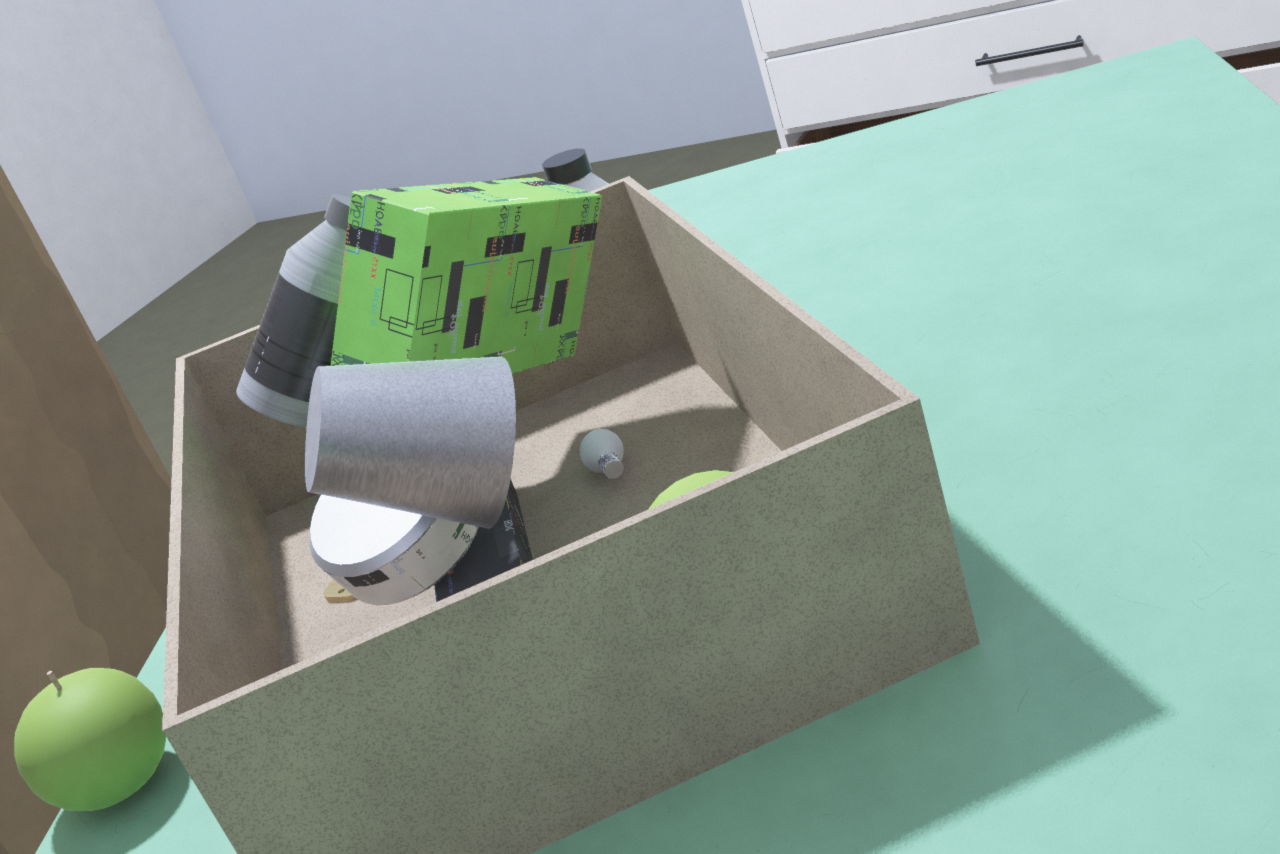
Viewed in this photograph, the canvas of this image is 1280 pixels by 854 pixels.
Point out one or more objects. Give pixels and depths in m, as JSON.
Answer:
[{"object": "cup", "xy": [415, 436], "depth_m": 0.590}, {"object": "bulb", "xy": [603, 453], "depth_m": 0.784}]

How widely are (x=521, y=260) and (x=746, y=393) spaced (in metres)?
0.149

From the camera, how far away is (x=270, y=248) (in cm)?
438.6

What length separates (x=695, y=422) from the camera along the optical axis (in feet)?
2.699

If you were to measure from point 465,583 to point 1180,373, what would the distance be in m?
0.377

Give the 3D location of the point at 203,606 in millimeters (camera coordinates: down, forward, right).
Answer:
(78, 609, -191)

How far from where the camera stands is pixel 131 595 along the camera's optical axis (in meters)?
1.308

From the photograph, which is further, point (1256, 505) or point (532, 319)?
point (532, 319)

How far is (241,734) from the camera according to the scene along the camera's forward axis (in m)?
0.499

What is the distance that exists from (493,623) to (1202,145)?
675 millimetres

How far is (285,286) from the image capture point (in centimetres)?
76.0

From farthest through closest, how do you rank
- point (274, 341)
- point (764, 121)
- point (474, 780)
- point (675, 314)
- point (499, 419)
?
point (764, 121) > point (675, 314) > point (274, 341) > point (499, 419) > point (474, 780)

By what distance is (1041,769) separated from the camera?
1.677 feet

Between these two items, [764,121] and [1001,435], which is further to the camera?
[764,121]

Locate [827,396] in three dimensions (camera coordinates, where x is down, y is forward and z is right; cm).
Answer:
(-1.4, 62.9, 8.5)

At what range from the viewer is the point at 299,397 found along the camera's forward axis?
0.770 m

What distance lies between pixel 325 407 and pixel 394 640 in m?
0.126

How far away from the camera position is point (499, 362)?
2.034 feet
